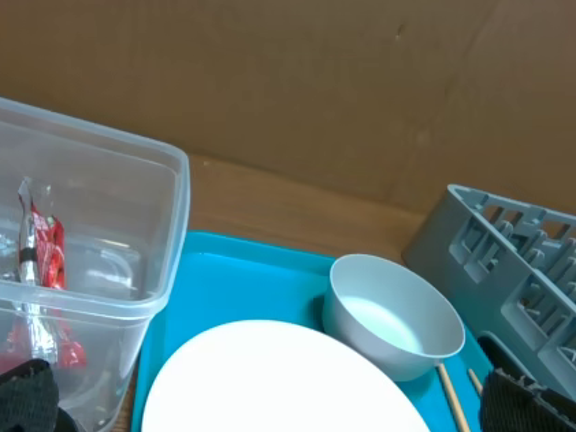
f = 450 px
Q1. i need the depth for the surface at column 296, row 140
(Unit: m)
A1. Depth: 0.613 m.

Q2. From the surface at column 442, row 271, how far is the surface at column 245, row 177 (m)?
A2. Around 0.272 m, point to point.

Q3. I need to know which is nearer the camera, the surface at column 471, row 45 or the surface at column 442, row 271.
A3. The nearer one is the surface at column 442, row 271.

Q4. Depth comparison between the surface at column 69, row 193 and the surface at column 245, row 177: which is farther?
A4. The surface at column 245, row 177 is the farther one.

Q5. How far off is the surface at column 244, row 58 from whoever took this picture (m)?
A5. Estimated at 0.549 m.

